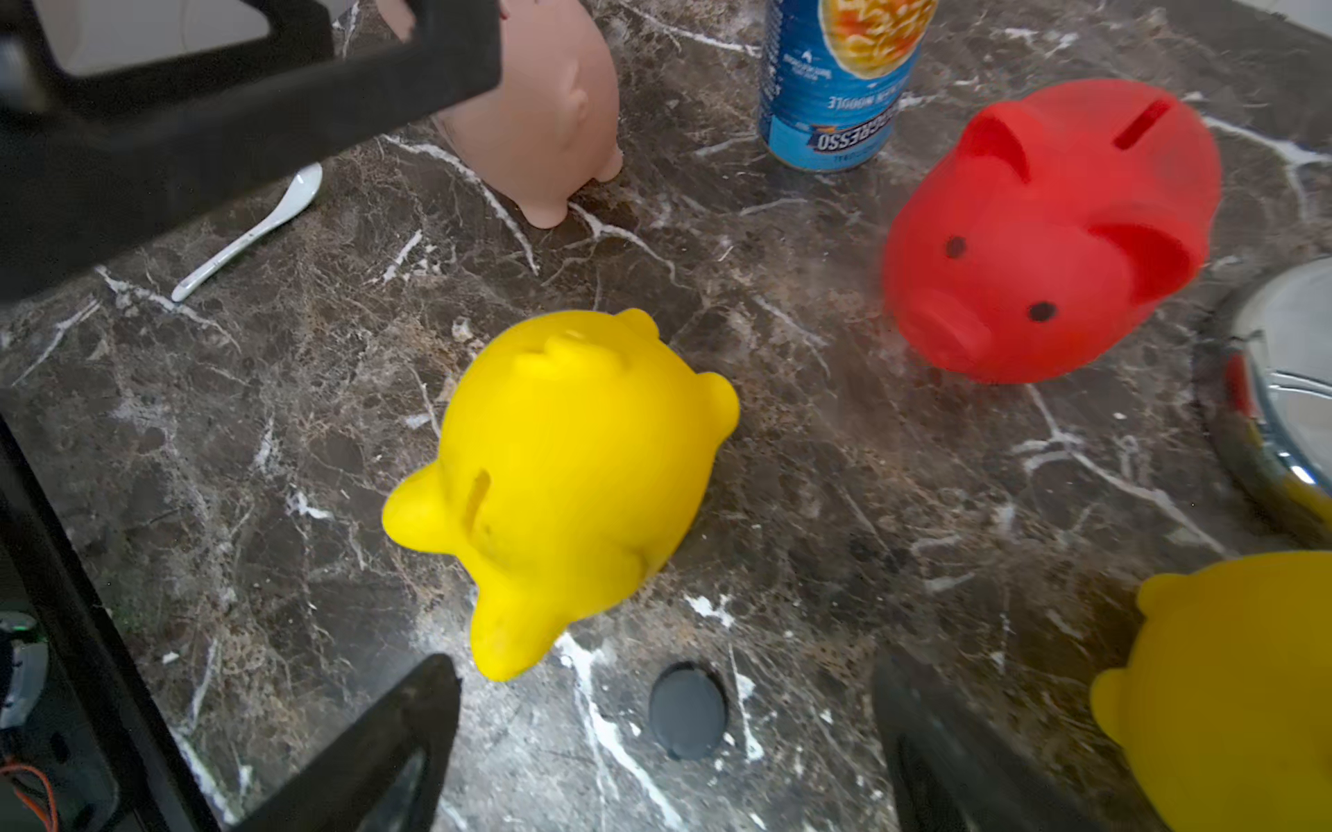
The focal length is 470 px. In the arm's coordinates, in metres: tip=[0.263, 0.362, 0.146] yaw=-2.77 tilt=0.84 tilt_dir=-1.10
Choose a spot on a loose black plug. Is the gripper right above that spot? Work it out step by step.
Loose black plug: at (687, 711)
Spot straight below the gripper: (696, 639)
Error right in the picture ≈ -0.004 m
Error up in the picture ≈ -0.026 m
Picture right, in the arm's axes = (cos(yaw), sin(yaw)) = (cos(-2.77), sin(-2.77)) = (-0.932, -0.363)
Picture up, in the arm's axes = (-sin(yaw), cos(yaw)) = (0.363, -0.932)
Move = error right × picture right + error up × picture up = -0.004 × (-0.932, -0.363) + (-0.026) × (0.363, -0.932) = (-0.006, 0.026) m
Goal = tip + move = (0.263, 0.362) + (-0.006, 0.026) = (0.257, 0.388) m
Length of the move = √((-0.006)² + 0.026²) = 0.027 m
Lined up (within 0.02 m)? 0.027 ≥ 0.02, so no
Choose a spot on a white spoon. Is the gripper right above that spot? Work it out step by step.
White spoon: at (252, 229)
Spot straight below the gripper: (696, 639)
Error right in the picture ≈ -0.298 m
Error up in the picture ≈ 0.233 m
Picture right, in the arm's axes = (cos(yaw), sin(yaw)) = (cos(-2.77), sin(-2.77)) = (-0.932, -0.363)
Picture up, in the arm's axes = (-sin(yaw), cos(yaw)) = (0.363, -0.932)
Move = error right × picture right + error up × picture up = -0.298 × (-0.932, -0.363) + 0.233 × (0.363, -0.932) = (0.362, -0.109) m
Goal = tip + move = (0.263, 0.362) + (0.362, -0.109) = (0.625, 0.253) m
Length of the move = √(0.362² + (-0.109)²) = 0.378 m
Lined up (within 0.02 m)? 0.378 ≥ 0.02, so no
